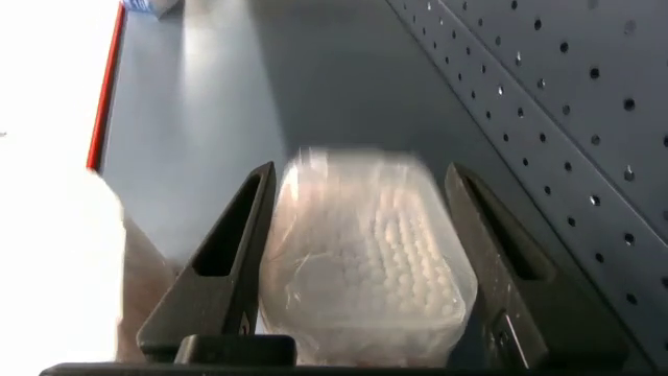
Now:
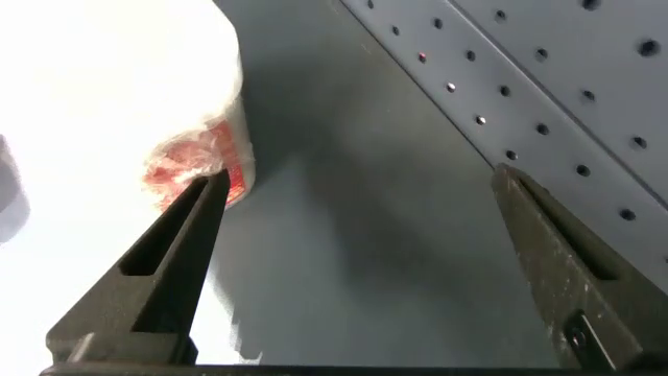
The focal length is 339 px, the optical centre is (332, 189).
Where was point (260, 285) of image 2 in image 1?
out of view
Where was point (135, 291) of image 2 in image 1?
on the gripper
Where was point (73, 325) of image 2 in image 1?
on the gripper
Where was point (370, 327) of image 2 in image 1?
out of view
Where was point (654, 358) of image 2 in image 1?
on the gripper
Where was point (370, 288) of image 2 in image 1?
out of view
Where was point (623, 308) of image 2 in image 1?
on the gripper
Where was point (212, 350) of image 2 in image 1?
out of view
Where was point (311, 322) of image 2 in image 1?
out of view
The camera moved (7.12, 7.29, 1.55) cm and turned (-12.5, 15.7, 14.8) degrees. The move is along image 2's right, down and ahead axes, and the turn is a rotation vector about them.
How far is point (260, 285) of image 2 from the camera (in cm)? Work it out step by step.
In image 1: out of view, so can't triangulate
Depth: about 14.4 cm
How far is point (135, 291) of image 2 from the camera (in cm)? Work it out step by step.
In image 1: it moves with the camera, so can't triangulate
Depth: about 7.2 cm
